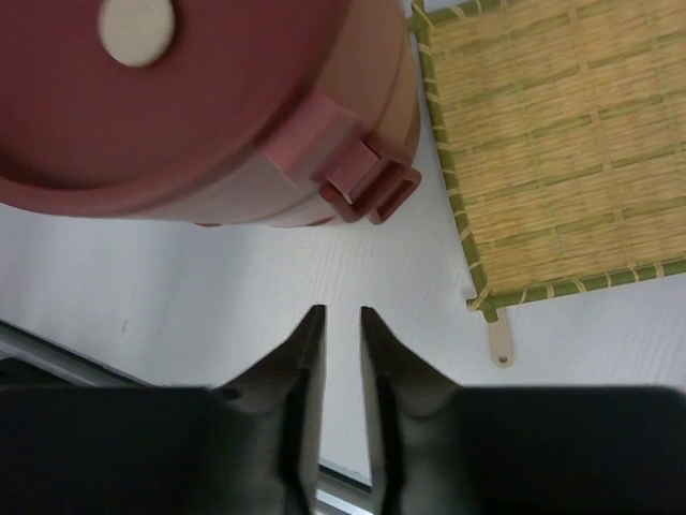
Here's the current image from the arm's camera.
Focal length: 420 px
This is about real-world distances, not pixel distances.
Query: Based on this photo, what's the distance between the spot at <490, 221> and the spot at <465, 315>?
Result: 0.071 meters.
Query: Please compute the straight-line distance between the spot at <35, 363> and the spot at <115, 72>.
Result: 0.405 meters.
Query: Find the depth of the spot at <490, 221>.
Result: 0.296 meters.
Query: Nearer to camera: the spot at <379, 150>, or the spot at <237, 338>?
Result: The spot at <379, 150>.
Query: closer to camera: the spot at <115, 72> or the spot at <35, 363>?
Result: The spot at <115, 72>.
Query: Distance of the spot at <465, 315> from the lens?
Result: 0.311 meters.
